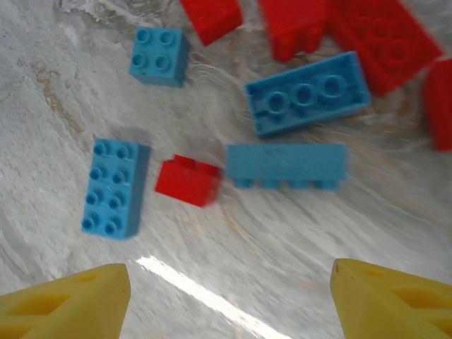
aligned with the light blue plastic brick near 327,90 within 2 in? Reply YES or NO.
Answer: NO
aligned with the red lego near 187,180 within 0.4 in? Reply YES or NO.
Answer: NO
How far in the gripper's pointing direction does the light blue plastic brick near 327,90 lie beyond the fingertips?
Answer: 9.3 cm
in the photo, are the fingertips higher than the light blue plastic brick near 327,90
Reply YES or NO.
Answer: NO
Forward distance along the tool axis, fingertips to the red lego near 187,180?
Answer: 7.1 cm
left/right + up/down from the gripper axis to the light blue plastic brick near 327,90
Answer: 5.7 cm right, 4.6 cm up
